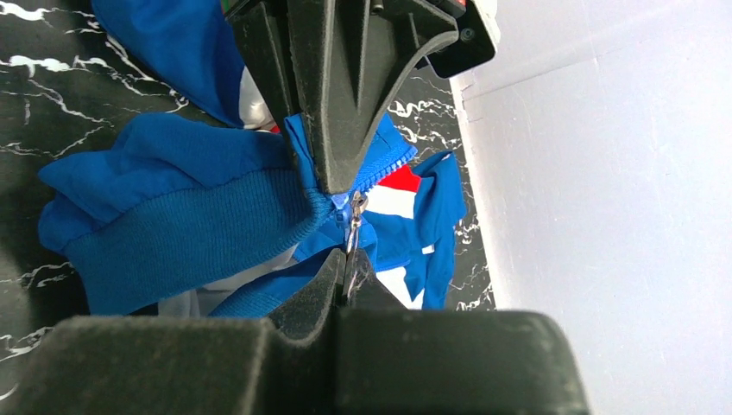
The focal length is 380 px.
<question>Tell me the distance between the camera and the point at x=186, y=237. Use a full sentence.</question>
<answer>The range from the camera to the point at x=186, y=237 is 6.2 inches.</answer>
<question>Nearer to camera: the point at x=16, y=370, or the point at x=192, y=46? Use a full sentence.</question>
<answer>Of the two, the point at x=16, y=370 and the point at x=192, y=46, the one nearest the camera is the point at x=16, y=370.</answer>
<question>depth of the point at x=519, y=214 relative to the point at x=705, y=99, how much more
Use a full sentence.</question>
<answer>Behind the point at x=705, y=99, at a greater camera distance, sits the point at x=519, y=214, by 6.7 inches.</answer>
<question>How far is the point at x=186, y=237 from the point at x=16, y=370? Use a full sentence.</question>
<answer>The estimated distance from the point at x=16, y=370 to the point at x=186, y=237 is 5.9 inches.</answer>
